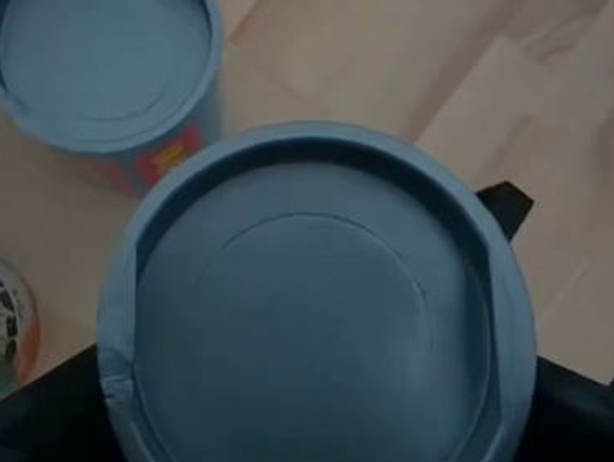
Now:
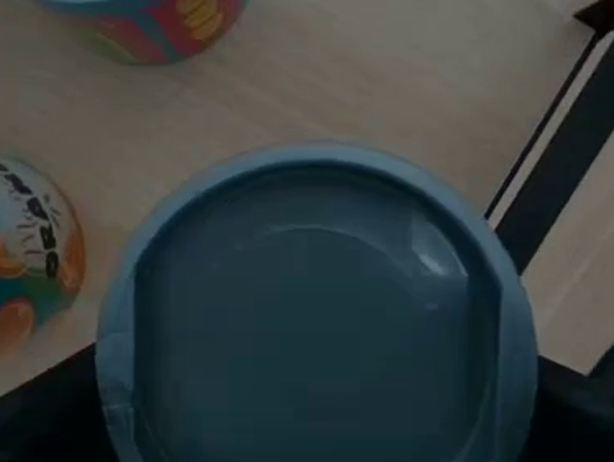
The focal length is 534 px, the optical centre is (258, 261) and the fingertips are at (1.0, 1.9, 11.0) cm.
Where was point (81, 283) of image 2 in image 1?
[30, 369]
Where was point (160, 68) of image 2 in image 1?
[133, 198]
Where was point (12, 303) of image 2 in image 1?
out of view
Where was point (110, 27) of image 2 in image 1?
[102, 170]
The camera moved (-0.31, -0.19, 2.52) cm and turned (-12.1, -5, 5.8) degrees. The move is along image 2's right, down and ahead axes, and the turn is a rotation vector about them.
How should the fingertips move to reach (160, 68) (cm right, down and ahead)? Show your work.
In image 1: (133, 198)
Lens distortion: small, but there's too little parallax to triangulate reliably
Depth ≈ 16.0 cm
Right of the camera = (x - centre x) × depth / focal length = (160 - 258) × 16.0 / 534 = -2.9 cm
Down from the camera = (y - centre y) × depth / focal length = (68 - 261) × 16.0 / 534 = -5.8 cm
From the fingertips = (right, down, depth) - fingertips = (-2.9, -5.8, 16.0) - (1.0, 1.9, 11.0) = (-3.9, -7.7, 5.0) cm
Would closing now pinch that exact spot? no
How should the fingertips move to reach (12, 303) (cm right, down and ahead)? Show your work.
In image 1: out of view, so can't triangulate
Depth ≈ 12.5 cm
Right of the camera = (x - centre x) × depth / focal length = (12 - 258) × 12.5 / 534 = -5.8 cm
Down from the camera = (y - centre y) × depth / focal length = (303 - 261) × 12.5 / 534 = 1.0 cm
From the fingertips = (right, down, depth) - fingertips = (-5.8, 1.0, 12.5) - (1.0, 1.9, 11.0) = (-6.8, -0.9, 1.5) cm
Would closing now pinch that exact spot? no
